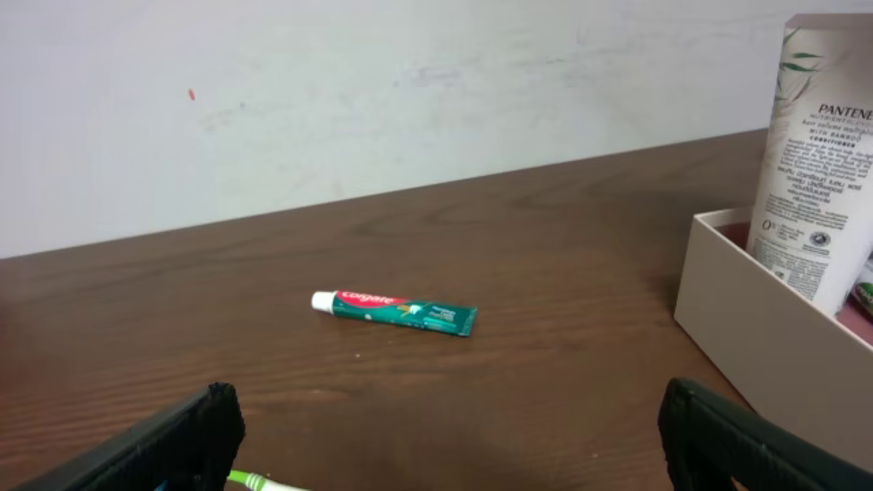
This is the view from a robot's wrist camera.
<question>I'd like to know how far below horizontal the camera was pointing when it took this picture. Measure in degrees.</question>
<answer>31</answer>
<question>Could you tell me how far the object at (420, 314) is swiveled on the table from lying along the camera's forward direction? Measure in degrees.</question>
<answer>72</answer>
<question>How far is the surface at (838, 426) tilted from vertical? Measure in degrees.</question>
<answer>2</answer>
